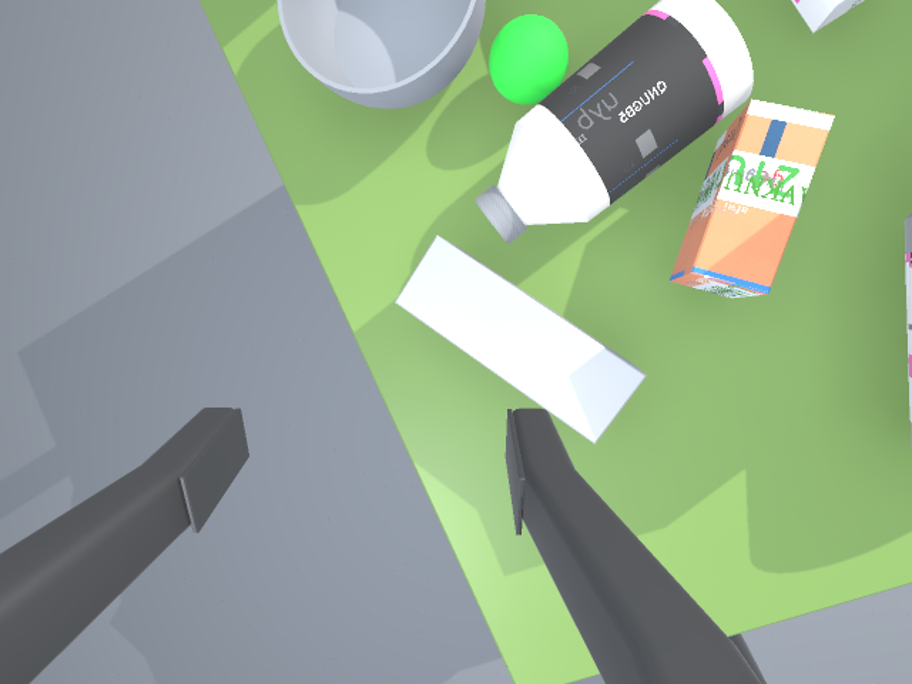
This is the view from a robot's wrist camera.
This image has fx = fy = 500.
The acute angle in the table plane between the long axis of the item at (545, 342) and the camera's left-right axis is 34 degrees.
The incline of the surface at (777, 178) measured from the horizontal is 0 degrees.
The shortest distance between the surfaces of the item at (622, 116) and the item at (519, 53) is 0.7cm.
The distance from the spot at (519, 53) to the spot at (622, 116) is 6.8cm.
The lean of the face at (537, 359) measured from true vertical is 90 degrees.
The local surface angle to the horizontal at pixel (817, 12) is 90 degrees.
